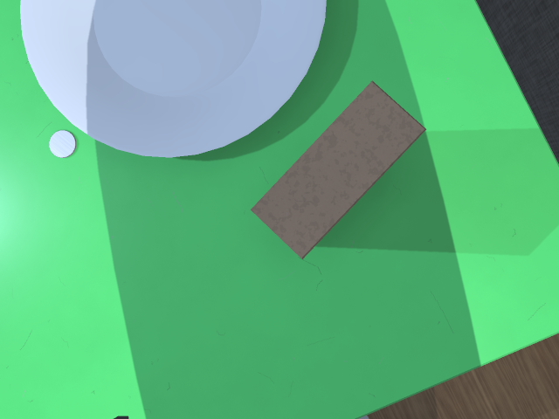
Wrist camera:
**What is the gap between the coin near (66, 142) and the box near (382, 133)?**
0.17 meters

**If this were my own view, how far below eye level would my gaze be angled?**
85 deg

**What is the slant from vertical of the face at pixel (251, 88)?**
69 deg

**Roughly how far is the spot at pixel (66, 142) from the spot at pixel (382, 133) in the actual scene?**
0.27 meters

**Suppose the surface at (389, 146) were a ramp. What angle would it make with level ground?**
0 deg

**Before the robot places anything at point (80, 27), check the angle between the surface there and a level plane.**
19 deg

